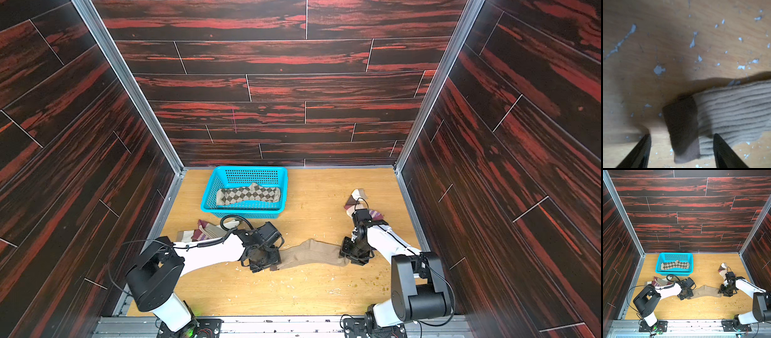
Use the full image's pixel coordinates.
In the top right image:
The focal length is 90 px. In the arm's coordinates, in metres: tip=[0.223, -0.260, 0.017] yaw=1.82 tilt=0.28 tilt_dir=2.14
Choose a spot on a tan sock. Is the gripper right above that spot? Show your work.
Tan sock: at (745, 110)
Going straight down, the gripper lands at: (677, 133)
Error right in the picture ≈ 0.084 m
Error up in the picture ≈ 0.013 m
Picture right, in the arm's axes = (cos(yaw), sin(yaw)) = (cos(1.82), sin(1.82)) = (-0.247, 0.969)
Picture up, in the arm's axes = (-sin(yaw), cos(yaw)) = (-0.969, -0.247)
Move = error right × picture right + error up × picture up = 0.084 × (-0.247, 0.969) + 0.013 × (-0.969, -0.247) = (-0.033, 0.078) m
Target = tip + move = (0.223, -0.260) + (-0.033, 0.078) = (0.190, -0.182) m
Length of the move = √((-0.033)² + 0.078²) = 0.085 m
Lined up (within 0.02 m)? 0.085 ≥ 0.02, so no
